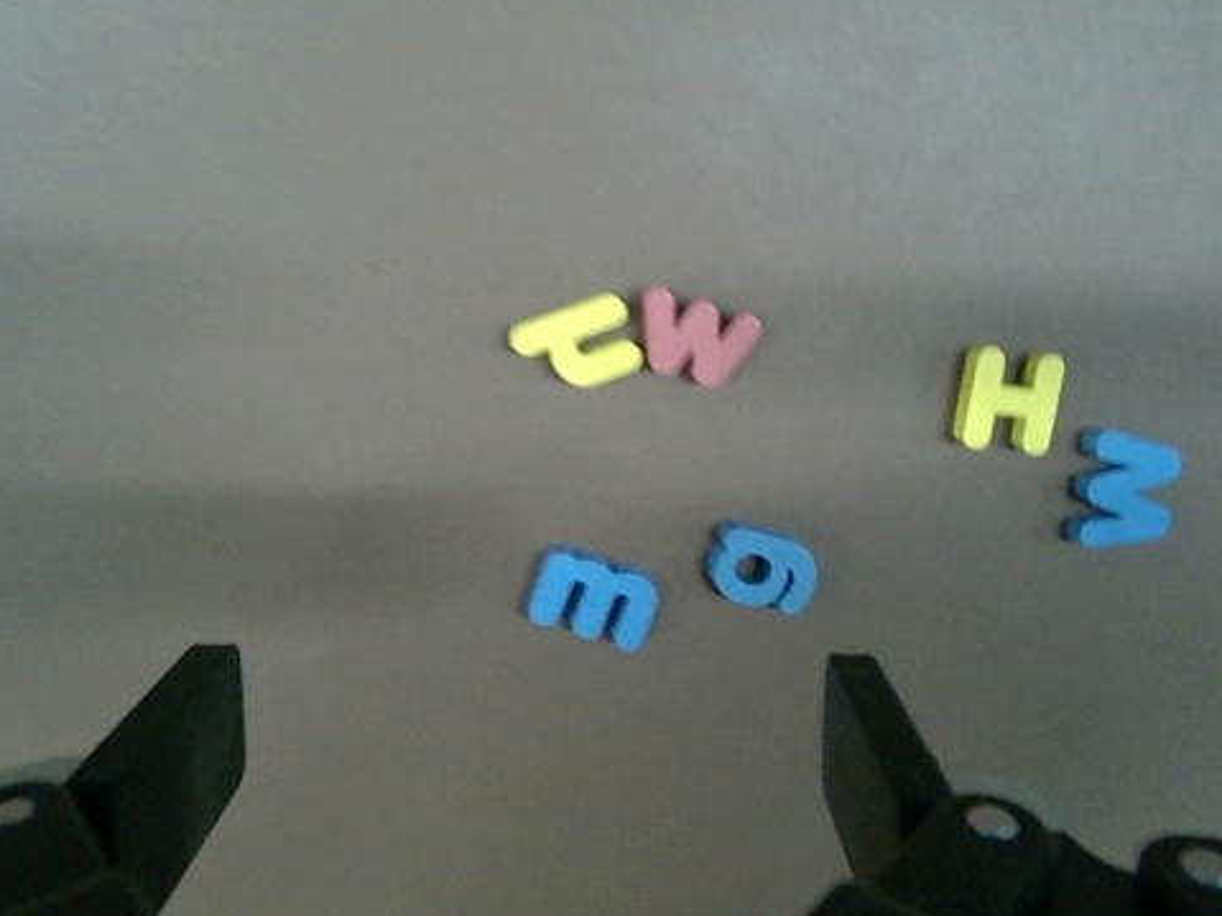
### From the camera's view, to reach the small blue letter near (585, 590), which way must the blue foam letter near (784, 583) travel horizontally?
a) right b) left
b

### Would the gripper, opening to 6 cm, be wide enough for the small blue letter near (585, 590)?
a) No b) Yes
b

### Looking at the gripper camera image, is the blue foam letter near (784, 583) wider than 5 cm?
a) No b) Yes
a

